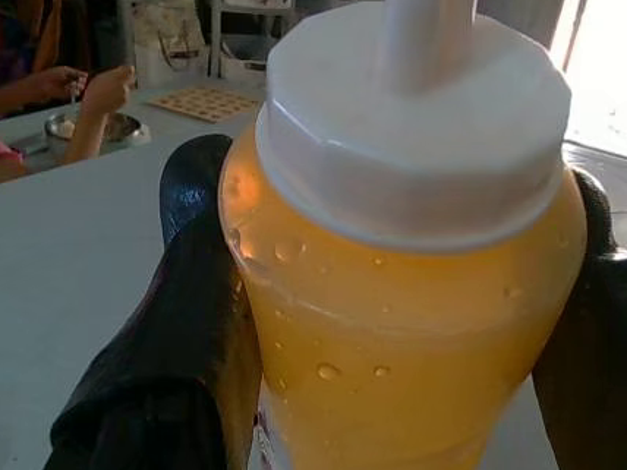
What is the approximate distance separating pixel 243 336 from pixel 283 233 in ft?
0.039

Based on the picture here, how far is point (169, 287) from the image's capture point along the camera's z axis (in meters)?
0.064

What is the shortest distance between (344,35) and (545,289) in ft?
0.118

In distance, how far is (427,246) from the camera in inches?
2.38

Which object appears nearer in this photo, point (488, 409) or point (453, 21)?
point (453, 21)

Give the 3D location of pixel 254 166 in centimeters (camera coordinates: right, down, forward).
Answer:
(-0.7, -0.8, 6.7)

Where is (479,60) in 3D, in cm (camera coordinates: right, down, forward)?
(1.8, -1.9, 6.2)

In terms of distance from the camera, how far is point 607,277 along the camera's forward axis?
0.212 feet

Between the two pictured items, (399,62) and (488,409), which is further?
(488,409)

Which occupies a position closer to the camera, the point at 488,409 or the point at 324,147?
the point at 324,147

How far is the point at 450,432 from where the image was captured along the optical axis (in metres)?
0.079

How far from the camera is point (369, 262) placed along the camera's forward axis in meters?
0.061

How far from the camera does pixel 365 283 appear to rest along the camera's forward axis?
0.201ft

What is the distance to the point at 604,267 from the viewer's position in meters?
0.066

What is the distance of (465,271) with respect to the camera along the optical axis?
0.202 ft

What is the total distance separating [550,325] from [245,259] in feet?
0.115

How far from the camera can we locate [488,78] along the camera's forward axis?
60 mm

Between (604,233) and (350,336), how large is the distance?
0.114ft

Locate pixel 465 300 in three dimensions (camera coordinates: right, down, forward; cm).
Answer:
(1.6, 0.7, 6.1)

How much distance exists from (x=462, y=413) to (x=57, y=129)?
1086mm
